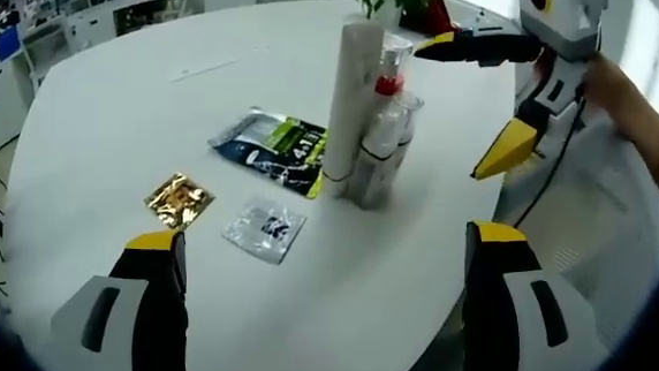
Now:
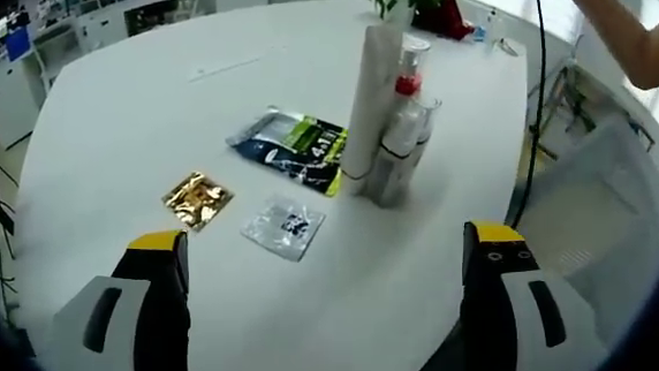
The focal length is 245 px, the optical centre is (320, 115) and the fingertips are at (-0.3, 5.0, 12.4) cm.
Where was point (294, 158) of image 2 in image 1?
[275, 160]
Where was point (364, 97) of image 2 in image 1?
[343, 97]
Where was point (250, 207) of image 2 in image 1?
[231, 210]
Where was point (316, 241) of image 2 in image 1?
[296, 244]
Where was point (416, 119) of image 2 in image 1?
[396, 119]
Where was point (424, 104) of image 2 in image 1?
[405, 104]
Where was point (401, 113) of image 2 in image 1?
[381, 114]
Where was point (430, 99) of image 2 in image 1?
[412, 99]
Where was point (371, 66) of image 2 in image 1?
[350, 65]
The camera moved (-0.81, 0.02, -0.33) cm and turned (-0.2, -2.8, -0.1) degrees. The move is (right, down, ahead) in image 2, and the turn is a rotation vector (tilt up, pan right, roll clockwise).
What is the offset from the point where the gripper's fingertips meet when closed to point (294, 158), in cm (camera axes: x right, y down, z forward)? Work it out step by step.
Same point in image 1: (275, 160)
Lens distortion: small
Without the rotation = (275, 160) rotated by (0.2, 2.8, 0.1) degrees = (287, 159)
Parallax in x = 287 - 294 = -7 px, too small to triangulate
Depth by eye ~ 30.5 cm
Right of the camera ~ -3.3 cm
Down from the camera ~ 5.5 cm
Offset = (right, down, depth) - fingertips = (-3.3, 5.5, 30.5) - (-0.3, 5.0, 12.4) = (-3.0, 0.5, 18.1) cm
Between the fingers? no
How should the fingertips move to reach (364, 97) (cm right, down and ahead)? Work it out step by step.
Same point in image 1: (343, 97)
Lens distortion: small
Without the rotation = (343, 97) rotated by (0.2, 2.8, 0.1) degrees = (355, 96)
Parallax in x = 355 - 364 = -9 px, too small to triangulate
Depth by eye ~ 18.9 cm
Right of the camera = (x - centre x) * depth / focal length = (364 - 320) * 18.9 / 245 = 3.4 cm
Down from the camera = (y - centre y) * depth / focal length = (97 - 115) * 18.9 / 245 = -1.4 cm
Offset = (right, down, depth) - fingertips = (3.4, -1.4, 18.9) - (-0.3, 5.0, 12.4) = (3.7, -6.4, 6.5) cm
Between the fingers? no
